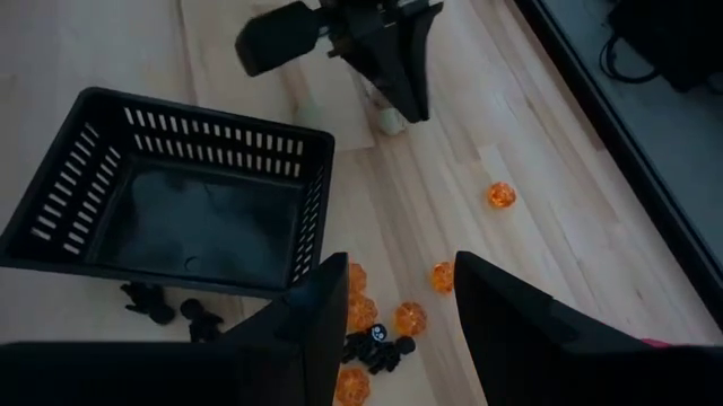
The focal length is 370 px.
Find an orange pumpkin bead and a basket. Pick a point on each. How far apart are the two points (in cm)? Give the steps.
Orange pumpkin bead: at (443, 272), depth ≈ 27.5 cm
Basket: at (176, 196), depth ≈ 25.6 cm
Offset in the image plane ≈ 19.8 cm
Depth offset = 27.5 - 25.6 = 1.9 cm
Distance = √(offset in the image plane² + depth offset²) = √(19.8² + 1.9²) = 19.9 cm
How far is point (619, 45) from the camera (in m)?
1.933
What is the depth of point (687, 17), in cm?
172.3
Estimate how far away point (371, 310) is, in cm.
25.0
